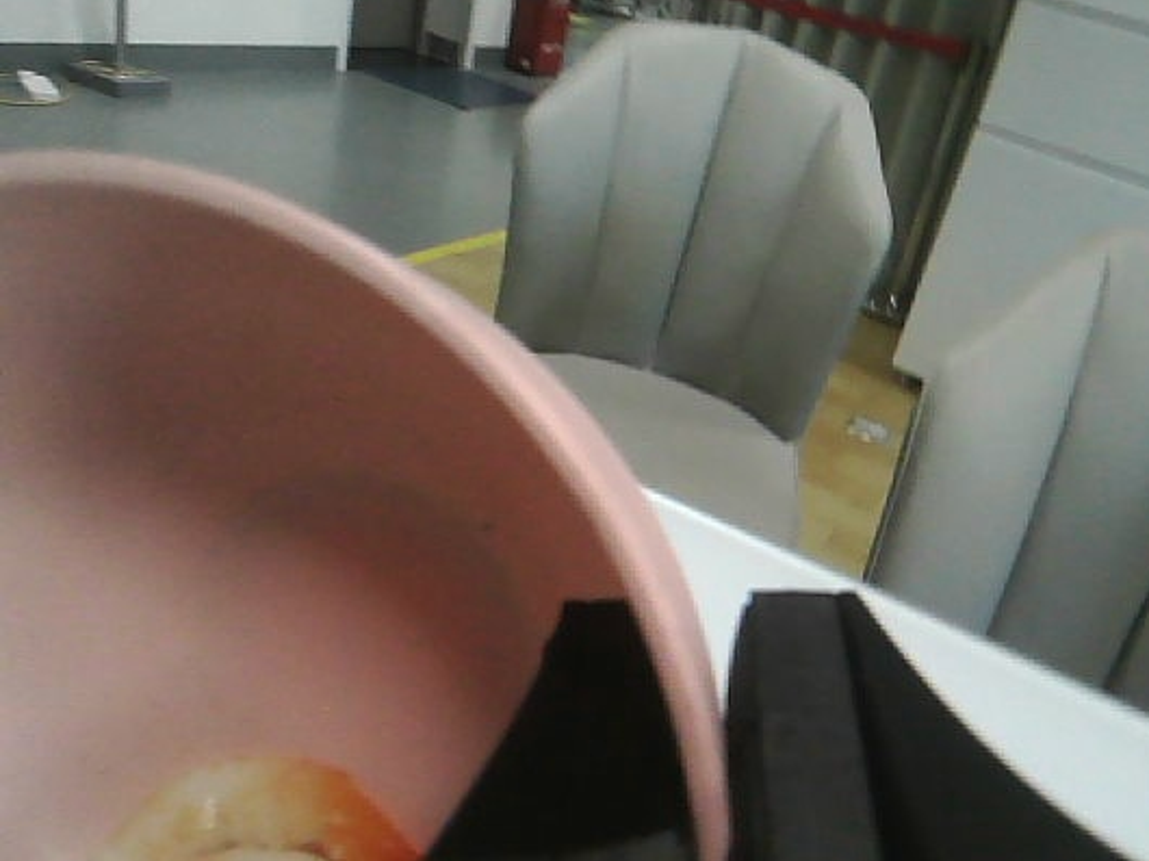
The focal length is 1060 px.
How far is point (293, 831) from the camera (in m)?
0.151
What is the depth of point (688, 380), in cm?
152.3
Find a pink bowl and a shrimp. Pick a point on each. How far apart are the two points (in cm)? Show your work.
Pink bowl: pixel (306, 506), depth: about 15.4 cm
Shrimp: pixel (276, 805), depth: about 15.3 cm
Difference in the image plane: about 4.3 cm
Depth difference = 15.4 - 15.3 = 0.1 cm
Total distance = sqrt(difference in the image plane^2 + depth difference^2) = sqrt(4.3^2 + 0.1^2) = 4.3 cm
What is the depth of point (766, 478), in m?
1.327
